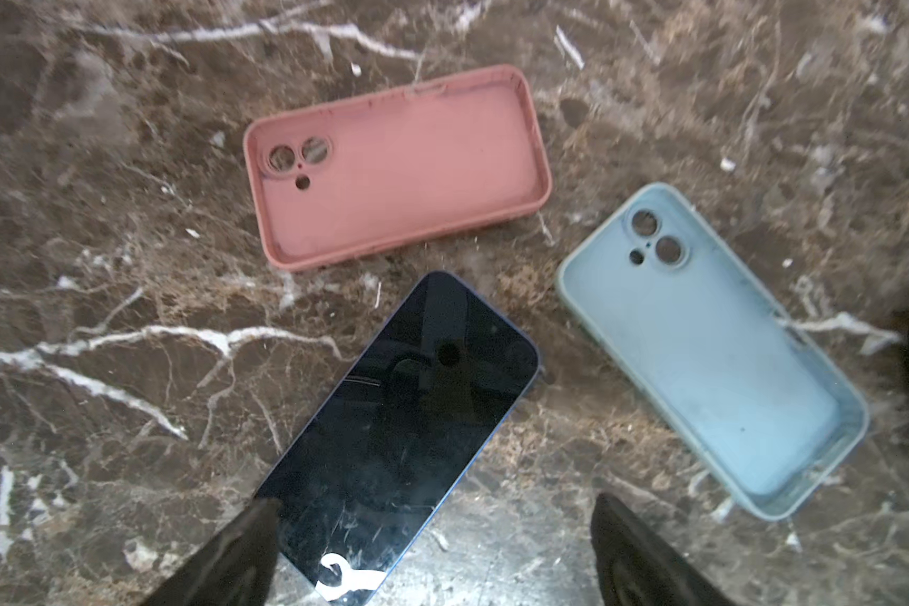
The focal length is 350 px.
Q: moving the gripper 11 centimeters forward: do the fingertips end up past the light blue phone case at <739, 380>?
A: Yes.
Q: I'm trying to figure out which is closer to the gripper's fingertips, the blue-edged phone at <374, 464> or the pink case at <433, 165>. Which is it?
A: The blue-edged phone.
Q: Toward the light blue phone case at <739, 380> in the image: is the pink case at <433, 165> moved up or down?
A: Down.
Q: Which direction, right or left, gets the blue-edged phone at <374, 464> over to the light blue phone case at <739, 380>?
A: Right.
